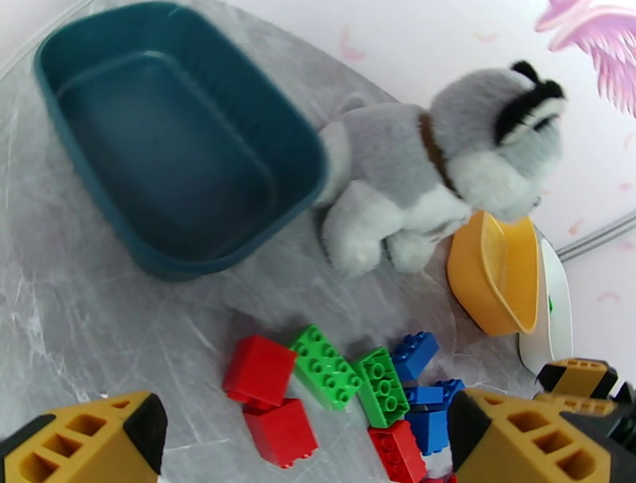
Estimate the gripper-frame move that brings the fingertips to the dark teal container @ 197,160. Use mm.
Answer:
Left: 91 mm, up: 32 mm, forward: 202 mm.
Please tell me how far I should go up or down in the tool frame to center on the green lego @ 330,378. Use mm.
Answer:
Down: 102 mm.
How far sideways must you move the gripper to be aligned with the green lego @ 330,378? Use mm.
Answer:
Right: 14 mm.
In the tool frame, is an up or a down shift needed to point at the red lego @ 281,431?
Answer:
Down.
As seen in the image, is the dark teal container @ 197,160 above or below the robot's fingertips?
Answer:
Above.
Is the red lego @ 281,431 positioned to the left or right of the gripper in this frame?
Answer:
Left.
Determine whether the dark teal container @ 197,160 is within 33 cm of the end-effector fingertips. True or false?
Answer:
True.
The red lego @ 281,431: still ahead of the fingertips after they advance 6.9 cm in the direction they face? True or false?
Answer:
False.
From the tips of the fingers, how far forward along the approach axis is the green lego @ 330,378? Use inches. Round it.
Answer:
4 in.
